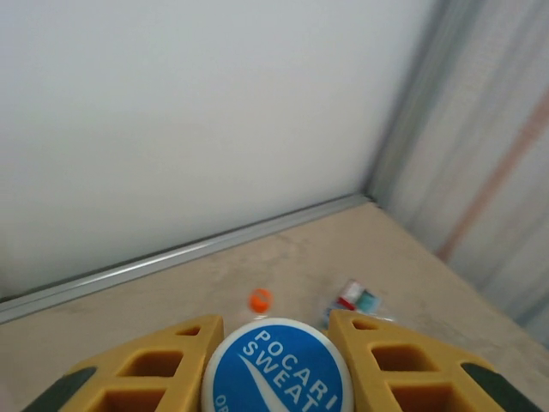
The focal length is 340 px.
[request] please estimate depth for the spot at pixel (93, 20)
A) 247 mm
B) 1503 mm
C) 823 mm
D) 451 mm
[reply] D) 451 mm
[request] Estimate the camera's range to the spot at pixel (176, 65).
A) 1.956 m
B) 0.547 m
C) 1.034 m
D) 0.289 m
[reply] B) 0.547 m
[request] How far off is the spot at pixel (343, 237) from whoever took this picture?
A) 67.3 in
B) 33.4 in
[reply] B) 33.4 in
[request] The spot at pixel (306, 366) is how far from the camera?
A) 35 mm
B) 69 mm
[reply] B) 69 mm
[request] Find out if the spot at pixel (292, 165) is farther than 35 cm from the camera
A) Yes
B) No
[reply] A) Yes
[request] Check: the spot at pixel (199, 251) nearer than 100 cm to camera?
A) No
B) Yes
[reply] B) Yes
